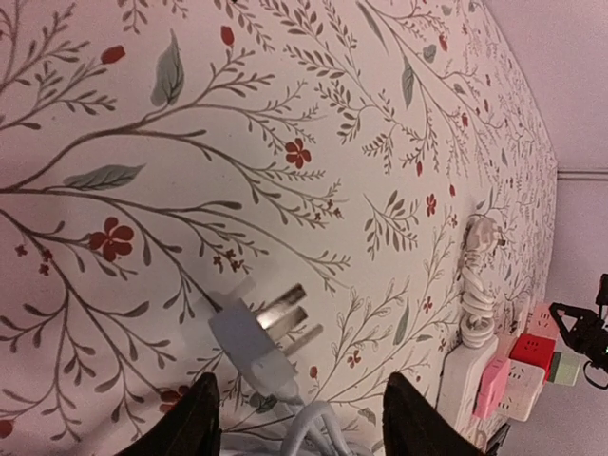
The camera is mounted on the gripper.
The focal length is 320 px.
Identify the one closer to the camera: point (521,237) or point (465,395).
Point (465,395).
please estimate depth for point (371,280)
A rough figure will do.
19 cm.
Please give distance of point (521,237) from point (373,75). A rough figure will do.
40 cm.
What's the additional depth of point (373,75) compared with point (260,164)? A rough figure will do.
4 cm.
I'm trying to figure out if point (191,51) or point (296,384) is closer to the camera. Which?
Point (191,51).
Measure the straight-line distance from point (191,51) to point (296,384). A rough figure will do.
17 cm.
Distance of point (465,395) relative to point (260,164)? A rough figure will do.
28 cm.
